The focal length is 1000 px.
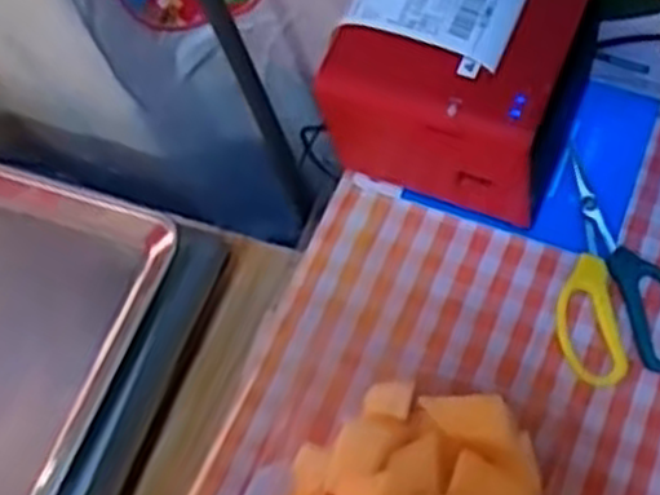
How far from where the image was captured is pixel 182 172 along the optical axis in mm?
854

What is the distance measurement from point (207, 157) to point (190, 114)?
64 mm

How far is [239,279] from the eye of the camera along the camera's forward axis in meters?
0.807

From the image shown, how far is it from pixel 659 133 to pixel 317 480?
0.978 ft

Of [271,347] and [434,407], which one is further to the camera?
[271,347]

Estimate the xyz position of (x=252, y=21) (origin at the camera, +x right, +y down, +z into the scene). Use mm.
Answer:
(-56, -166, 745)

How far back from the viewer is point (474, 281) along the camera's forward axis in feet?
1.937

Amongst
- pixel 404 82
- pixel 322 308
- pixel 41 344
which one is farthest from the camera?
pixel 41 344

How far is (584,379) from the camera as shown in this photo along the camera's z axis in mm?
554

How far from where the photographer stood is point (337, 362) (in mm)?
584

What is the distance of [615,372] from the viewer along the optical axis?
55.1 cm

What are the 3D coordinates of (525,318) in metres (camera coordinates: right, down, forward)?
(0.113, 0.042, 0.575)

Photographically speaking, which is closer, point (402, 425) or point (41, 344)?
point (402, 425)

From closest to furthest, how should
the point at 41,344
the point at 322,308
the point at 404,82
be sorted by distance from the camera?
the point at 404,82 < the point at 322,308 < the point at 41,344

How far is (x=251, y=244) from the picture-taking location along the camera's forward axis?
32.02 inches

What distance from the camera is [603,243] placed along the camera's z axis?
0.579 metres

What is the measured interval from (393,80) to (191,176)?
1.269 feet

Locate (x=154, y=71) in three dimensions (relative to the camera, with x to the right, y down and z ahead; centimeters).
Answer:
(-12.2, -12.6, 73.5)

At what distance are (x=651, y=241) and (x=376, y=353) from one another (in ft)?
0.580

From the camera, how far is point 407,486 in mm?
494

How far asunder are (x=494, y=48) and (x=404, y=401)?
0.190m

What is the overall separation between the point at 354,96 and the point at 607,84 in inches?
7.34
